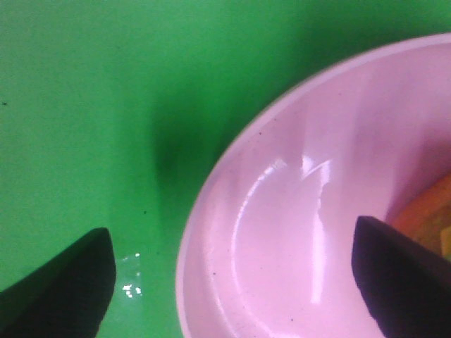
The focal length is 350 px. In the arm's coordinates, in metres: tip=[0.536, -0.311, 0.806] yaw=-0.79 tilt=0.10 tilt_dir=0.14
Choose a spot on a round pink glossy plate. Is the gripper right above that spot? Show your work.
Round pink glossy plate: pixel (282, 233)
Where the gripper would land: (220, 213)
Offset right in the picture ≈ 0.028 m
Offset up in the picture ≈ -0.012 m
Picture right, in the arm's axes = (cos(yaw), sin(yaw)) = (cos(-0.79), sin(-0.79)) = (0.704, -0.710)
Picture up, in the arm's axes = (-sin(yaw), cos(yaw)) = (0.710, 0.704)
Move = offset right × picture right + offset up × picture up = 0.028 × (0.704, -0.710) + (-0.012) × (0.710, 0.704) = (0.011, -0.028) m
New position = tip + move = (0.536, -0.311) + (0.011, -0.028) = (0.547, -0.339) m
Distance to move = √(0.011² + (-0.028)²) = 0.030 m
Lined up (within 0.02 m)? 0.030 ≥ 0.02, so no
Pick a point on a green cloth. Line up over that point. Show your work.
Green cloth: pixel (84, 106)
Where the gripper would land: (220, 213)
Offset right in the picture ≈ -0.050 m
Offset up in the picture ≈ 0.043 m
Picture right, in the arm's axes = (cos(yaw), sin(yaw)) = (cos(-0.79), sin(-0.79)) = (0.704, -0.710)
Picture up, in the arm's axes = (-sin(yaw), cos(yaw)) = (0.710, 0.704)
Move = offset right × picture right + offset up × picture up = -0.050 × (0.704, -0.710) + 0.043 × (0.710, 0.704) = (-0.005, 0.066) m
New position = tip + move = (0.536, -0.311) + (-0.005, 0.066) = (0.531, -0.245) m
Distance to move = √((-0.005)² + 0.066²) = 0.066 m
Lined up before the move (within 0.02 m)? 0.066 ≥ 0.02, so no
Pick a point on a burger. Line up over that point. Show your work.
Burger: pixel (428, 212)
Where the gripper would land: (220, 213)
Offset right in the picture ≈ 0.086 m
Offset up in the picture ≈ 0.000 m
Picture right, in the arm's axes = (cos(yaw), sin(yaw)) = (cos(-0.79), sin(-0.79)) = (0.704, -0.710)
Picture up, in the arm's axes = (-sin(yaw), cos(yaw)) = (0.710, 0.704)
Move = offset right × picture right + offset up × picture up = 0.086 × (0.704, -0.710) + 0.000 × (0.710, 0.704) = (0.061, -0.061) m
New position = tip + move = (0.536, -0.311) + (0.061, -0.061) = (0.597, -0.372) m
Distance to move = √(0.061² + (-0.061)²) = 0.086 m
Lined up before the move (within 0.02 m)? 0.086 ≥ 0.02, so no
